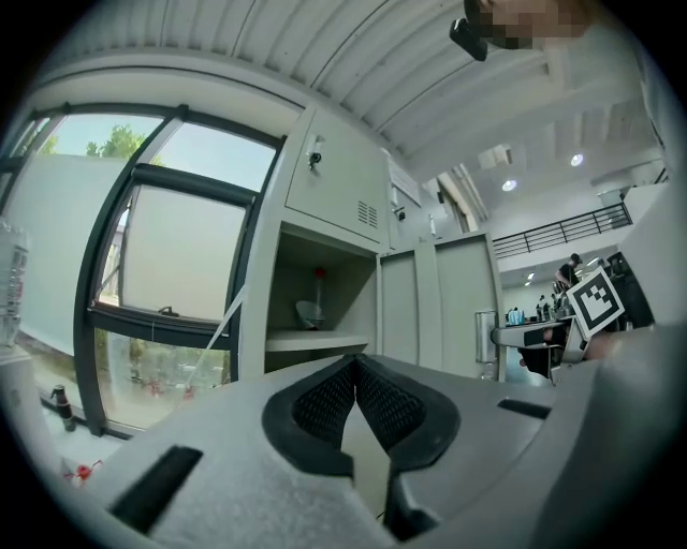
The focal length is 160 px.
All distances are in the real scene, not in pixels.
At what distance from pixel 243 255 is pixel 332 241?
0.679 m

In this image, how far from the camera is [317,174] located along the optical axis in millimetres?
329

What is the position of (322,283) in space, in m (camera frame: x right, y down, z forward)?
(-0.097, 0.036, 0.623)

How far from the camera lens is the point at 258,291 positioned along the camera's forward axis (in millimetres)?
223

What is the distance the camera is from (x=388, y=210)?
0.467 metres

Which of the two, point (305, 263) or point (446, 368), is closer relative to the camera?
point (446, 368)

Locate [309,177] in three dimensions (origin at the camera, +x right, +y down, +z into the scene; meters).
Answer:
(-0.082, -0.210, 0.316)

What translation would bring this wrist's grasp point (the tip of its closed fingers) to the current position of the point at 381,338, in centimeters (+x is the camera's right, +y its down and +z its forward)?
(7.0, 9.3, 24.3)

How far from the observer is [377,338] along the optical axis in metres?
0.359

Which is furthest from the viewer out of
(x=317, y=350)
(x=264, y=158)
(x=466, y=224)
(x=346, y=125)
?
(x=466, y=224)

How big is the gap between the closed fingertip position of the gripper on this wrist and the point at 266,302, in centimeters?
17.4

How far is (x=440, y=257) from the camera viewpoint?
1.003 feet

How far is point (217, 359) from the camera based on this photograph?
0.652m

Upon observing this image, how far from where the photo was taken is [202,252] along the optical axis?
776 millimetres

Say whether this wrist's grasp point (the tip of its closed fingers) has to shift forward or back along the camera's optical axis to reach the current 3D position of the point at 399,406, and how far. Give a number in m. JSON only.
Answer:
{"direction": "back", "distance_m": 0.046}

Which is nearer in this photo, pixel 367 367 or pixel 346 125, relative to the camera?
pixel 367 367

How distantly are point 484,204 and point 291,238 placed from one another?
7.067 metres

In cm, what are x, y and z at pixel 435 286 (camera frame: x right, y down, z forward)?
(17.1, 2.4, 29.5)

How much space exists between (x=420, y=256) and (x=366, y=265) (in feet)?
0.531

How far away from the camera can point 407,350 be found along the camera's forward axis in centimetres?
31.0

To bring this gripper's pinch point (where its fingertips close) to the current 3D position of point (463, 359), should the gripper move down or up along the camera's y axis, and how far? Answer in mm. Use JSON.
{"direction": "down", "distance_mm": 99}

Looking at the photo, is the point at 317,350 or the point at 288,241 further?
the point at 317,350

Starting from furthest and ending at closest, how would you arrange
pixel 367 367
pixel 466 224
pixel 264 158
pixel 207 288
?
pixel 466 224, pixel 264 158, pixel 207 288, pixel 367 367

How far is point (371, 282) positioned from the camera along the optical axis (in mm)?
427

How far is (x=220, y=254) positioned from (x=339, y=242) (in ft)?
2.972

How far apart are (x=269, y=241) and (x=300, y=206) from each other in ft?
0.315

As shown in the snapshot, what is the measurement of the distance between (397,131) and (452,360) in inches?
74.51
